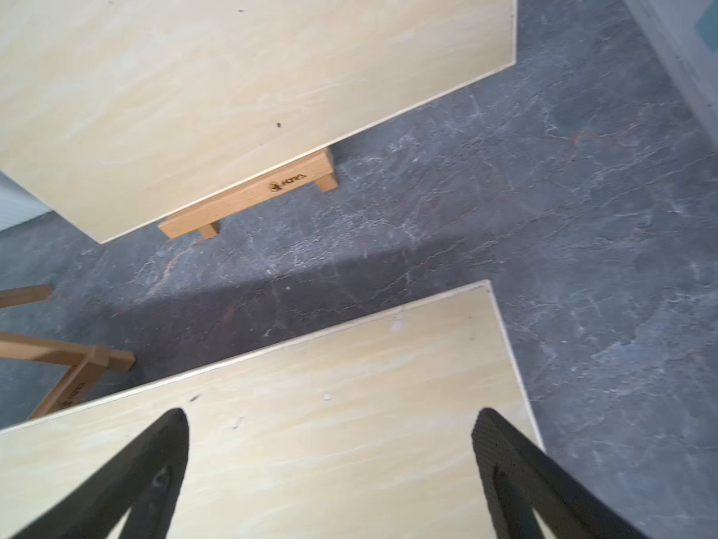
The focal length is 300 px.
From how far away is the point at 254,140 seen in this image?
26.3cm

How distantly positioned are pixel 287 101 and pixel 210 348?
258 mm

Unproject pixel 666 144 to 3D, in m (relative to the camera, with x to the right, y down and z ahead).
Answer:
(0.246, -0.094, 0.264)

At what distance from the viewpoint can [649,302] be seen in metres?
0.24

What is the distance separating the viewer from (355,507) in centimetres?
20.2

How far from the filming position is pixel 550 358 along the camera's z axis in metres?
0.24

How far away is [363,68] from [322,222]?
0.15 m

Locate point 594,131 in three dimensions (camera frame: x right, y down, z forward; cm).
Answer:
(20.4, -11.3, 28.0)

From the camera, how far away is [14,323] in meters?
0.45

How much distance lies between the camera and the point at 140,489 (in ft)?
0.23

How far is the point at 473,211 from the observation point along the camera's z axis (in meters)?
0.29

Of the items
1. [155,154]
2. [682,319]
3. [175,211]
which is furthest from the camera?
[175,211]

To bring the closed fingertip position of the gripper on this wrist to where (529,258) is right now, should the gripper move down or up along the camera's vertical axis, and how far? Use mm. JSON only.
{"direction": "up", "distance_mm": 58}

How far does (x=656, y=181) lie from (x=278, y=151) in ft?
1.03

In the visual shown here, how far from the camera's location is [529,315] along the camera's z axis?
0.25 meters

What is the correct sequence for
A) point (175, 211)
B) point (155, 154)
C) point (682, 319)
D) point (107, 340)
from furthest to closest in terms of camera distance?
point (107, 340), point (175, 211), point (155, 154), point (682, 319)

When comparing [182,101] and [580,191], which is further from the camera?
[580,191]

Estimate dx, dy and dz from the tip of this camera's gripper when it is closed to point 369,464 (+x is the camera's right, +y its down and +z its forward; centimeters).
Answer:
(1.4, 7.1, 10.6)

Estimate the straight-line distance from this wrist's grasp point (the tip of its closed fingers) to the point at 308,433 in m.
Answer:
0.13

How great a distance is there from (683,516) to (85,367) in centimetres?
51.2

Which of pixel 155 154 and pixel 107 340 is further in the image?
pixel 107 340

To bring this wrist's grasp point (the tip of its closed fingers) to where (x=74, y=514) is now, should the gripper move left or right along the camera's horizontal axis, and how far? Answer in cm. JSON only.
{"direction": "left", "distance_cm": 4.7}

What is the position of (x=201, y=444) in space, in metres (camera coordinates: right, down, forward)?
(-0.121, 0.124, 0.223)

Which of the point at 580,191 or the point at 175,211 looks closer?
the point at 580,191

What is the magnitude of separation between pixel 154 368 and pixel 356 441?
290mm

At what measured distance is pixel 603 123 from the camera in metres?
0.28

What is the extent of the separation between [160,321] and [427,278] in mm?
331
